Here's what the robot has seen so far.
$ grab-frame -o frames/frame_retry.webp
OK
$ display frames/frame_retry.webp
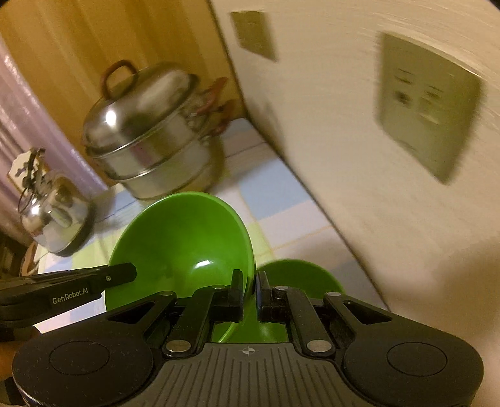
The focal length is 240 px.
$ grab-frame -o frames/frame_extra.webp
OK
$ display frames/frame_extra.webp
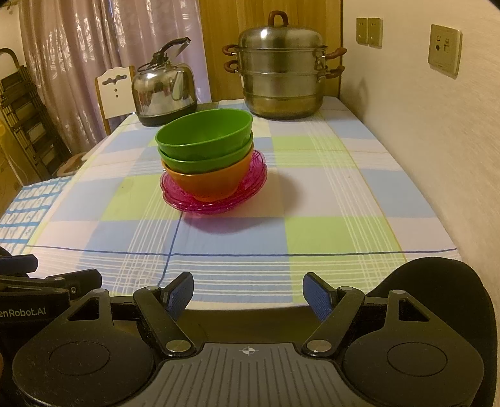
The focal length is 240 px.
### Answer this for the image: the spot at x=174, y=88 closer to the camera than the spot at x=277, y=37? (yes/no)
No

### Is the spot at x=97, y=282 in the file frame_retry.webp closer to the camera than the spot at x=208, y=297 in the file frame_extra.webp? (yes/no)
Yes

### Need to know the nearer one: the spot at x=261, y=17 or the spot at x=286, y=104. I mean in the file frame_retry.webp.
spot at x=261, y=17

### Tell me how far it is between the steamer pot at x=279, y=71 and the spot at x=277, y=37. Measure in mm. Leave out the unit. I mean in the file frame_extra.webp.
96

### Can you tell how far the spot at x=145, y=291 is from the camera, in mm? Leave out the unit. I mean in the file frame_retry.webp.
190

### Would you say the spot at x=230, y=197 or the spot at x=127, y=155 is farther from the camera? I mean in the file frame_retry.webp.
spot at x=230, y=197

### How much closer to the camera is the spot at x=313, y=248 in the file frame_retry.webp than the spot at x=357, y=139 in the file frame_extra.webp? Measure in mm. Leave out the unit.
171

